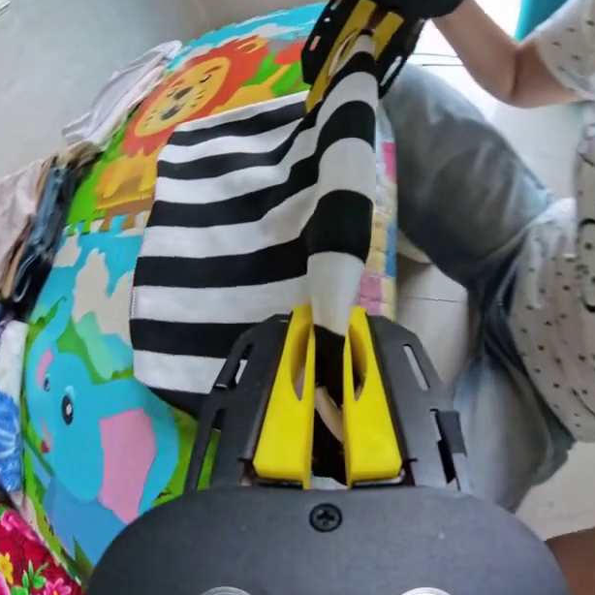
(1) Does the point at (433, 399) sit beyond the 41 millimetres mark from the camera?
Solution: yes
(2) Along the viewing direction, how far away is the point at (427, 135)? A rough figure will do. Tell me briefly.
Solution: The distance between the lens and the point at (427, 135) is 382 millimetres.
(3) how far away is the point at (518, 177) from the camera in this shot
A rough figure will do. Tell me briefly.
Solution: The depth of the point at (518, 177) is 351 millimetres.
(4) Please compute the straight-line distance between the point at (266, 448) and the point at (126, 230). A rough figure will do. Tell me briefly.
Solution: The point at (266, 448) and the point at (126, 230) sit about 475 millimetres from each other.
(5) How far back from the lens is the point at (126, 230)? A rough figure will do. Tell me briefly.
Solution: From the viewpoint of this photo, the point at (126, 230) is 414 millimetres away.
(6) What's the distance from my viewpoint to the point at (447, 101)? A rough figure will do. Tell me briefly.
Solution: Looking through the camera, the point at (447, 101) is about 353 millimetres away.
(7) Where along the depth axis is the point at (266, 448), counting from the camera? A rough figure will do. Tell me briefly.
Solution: From where the picture was taken, the point at (266, 448) is about 65 millimetres away.
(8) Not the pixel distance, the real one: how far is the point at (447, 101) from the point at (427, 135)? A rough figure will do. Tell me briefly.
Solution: From the point at (447, 101) to the point at (427, 135) it is 78 millimetres.
